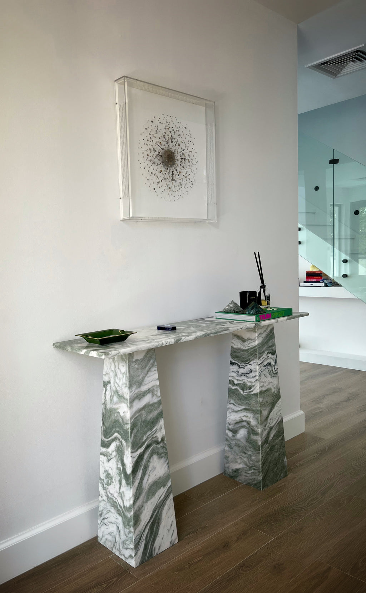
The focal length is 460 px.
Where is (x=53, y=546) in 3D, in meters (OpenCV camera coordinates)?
(-0.53, 1.01, 1.85)

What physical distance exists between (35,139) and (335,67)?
2.88 metres

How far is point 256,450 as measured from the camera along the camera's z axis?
7.66ft

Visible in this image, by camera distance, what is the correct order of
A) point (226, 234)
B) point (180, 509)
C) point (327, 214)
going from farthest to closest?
point (327, 214)
point (226, 234)
point (180, 509)

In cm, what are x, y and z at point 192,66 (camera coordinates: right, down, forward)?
(5, -119, 236)

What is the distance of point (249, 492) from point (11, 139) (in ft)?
6.42

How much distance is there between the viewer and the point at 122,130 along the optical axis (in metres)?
2.02

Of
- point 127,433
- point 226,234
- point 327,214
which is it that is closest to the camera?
point 127,433

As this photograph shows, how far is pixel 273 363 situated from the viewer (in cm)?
242

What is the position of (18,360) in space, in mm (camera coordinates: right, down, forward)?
(-634, 246, 1758)

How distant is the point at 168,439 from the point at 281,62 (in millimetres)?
2379

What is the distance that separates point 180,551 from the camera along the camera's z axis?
1868 mm

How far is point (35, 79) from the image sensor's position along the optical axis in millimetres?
1766

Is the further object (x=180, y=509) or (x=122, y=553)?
(x=180, y=509)

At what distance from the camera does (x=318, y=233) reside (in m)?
4.54

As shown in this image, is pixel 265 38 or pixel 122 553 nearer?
pixel 122 553

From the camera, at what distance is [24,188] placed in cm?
175

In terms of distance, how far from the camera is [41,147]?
1.79 metres

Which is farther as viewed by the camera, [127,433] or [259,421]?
[259,421]

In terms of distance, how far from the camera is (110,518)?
6.15ft

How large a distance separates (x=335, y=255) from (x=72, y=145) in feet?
10.8

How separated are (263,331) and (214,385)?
45 centimetres

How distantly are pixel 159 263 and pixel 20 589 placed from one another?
1.45 m
